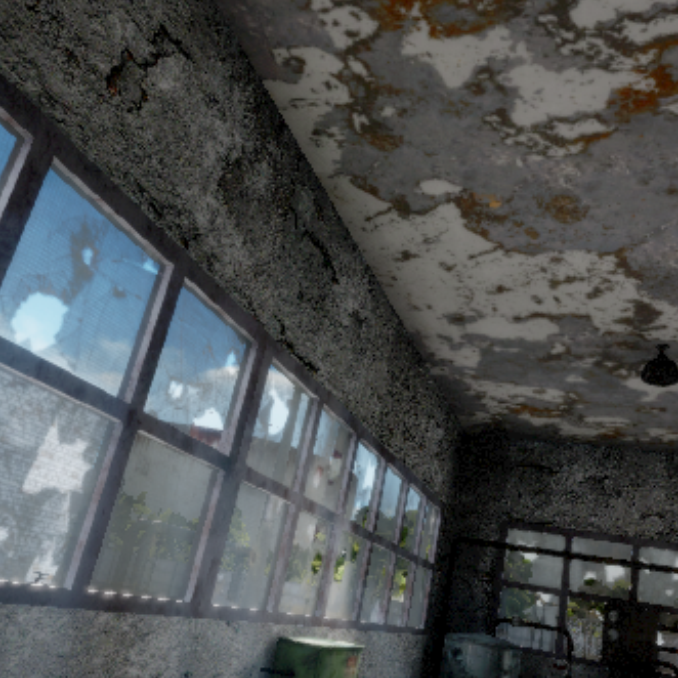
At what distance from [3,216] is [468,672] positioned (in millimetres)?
10640

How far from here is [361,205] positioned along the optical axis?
715 cm

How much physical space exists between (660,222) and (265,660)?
18.8ft

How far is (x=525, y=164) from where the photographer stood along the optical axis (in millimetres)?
5962

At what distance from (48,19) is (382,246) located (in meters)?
4.58

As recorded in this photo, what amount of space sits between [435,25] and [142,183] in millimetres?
2362

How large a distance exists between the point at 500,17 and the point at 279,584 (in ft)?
17.5

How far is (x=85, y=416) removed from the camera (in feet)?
119

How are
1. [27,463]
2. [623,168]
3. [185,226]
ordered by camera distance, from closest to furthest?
[185,226], [623,168], [27,463]

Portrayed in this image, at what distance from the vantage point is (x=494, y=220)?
683cm

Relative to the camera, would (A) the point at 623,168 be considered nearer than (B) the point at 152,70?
No

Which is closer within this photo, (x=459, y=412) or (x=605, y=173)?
(x=605, y=173)

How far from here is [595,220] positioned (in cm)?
645

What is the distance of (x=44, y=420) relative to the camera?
33.8m

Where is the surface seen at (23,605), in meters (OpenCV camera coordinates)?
(-1.72, 1.49, 3.68)

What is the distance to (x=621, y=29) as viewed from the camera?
4.51 m

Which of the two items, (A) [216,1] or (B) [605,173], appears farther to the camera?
(B) [605,173]

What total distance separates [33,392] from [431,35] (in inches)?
1284

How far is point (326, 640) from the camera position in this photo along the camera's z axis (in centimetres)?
716

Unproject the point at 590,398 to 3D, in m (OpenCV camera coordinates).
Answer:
(4.35, 1.04, 10.85)

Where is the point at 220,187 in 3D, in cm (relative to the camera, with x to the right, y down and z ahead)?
(-89, -115, 528)

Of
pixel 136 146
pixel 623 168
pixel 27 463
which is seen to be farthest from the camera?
pixel 27 463

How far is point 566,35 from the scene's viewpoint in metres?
4.67
